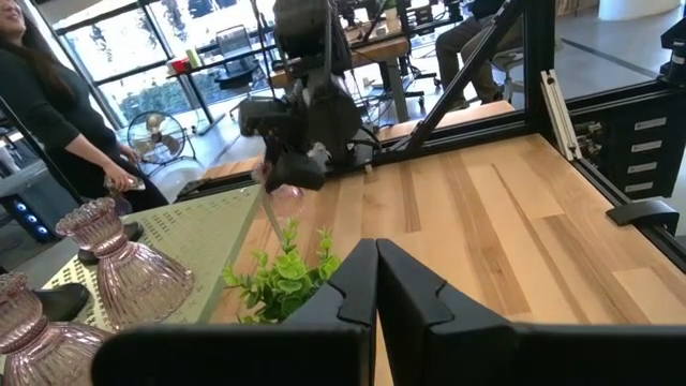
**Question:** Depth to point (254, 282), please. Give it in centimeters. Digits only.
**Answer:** 27.9

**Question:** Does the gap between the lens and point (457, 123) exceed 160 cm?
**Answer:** no

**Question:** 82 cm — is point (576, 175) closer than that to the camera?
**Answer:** yes

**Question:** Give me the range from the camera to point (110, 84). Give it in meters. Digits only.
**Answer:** 4.579

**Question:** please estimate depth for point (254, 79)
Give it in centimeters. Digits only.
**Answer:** 459.0

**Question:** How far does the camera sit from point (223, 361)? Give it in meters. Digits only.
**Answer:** 0.036

